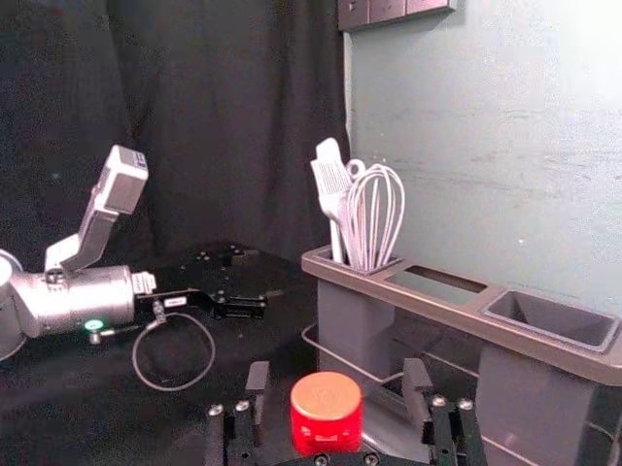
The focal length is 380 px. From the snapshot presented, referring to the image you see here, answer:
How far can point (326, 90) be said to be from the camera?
34.74 inches

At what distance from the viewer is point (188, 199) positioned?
32.32 inches

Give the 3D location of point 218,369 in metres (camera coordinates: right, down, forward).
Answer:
(-0.107, 0.158, 0.444)

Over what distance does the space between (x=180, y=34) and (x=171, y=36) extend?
17 mm

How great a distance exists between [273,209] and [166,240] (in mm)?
256

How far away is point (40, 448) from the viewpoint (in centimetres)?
35.0

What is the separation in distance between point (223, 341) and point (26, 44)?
564 millimetres

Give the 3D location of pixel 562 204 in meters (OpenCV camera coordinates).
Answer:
(0.446, -0.052, 0.673)

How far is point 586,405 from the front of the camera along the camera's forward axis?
20.7 centimetres

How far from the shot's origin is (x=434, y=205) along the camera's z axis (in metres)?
0.837

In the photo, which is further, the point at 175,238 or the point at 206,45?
the point at 175,238

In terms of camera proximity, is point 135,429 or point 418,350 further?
point 418,350

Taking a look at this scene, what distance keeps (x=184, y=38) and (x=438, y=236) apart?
660mm

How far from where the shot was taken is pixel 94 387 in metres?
0.417

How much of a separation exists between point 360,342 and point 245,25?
0.708 m

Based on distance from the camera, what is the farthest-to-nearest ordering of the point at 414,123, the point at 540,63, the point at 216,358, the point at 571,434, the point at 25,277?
the point at 414,123
the point at 540,63
the point at 216,358
the point at 25,277
the point at 571,434

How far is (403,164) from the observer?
86.7 centimetres

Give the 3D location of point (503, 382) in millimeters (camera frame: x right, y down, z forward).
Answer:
(121, 94, 238)

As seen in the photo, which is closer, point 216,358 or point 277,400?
point 277,400

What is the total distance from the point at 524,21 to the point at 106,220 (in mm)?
721

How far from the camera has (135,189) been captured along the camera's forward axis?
0.299m

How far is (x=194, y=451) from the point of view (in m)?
0.337

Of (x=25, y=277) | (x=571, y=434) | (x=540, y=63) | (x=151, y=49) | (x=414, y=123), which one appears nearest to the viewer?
(x=571, y=434)
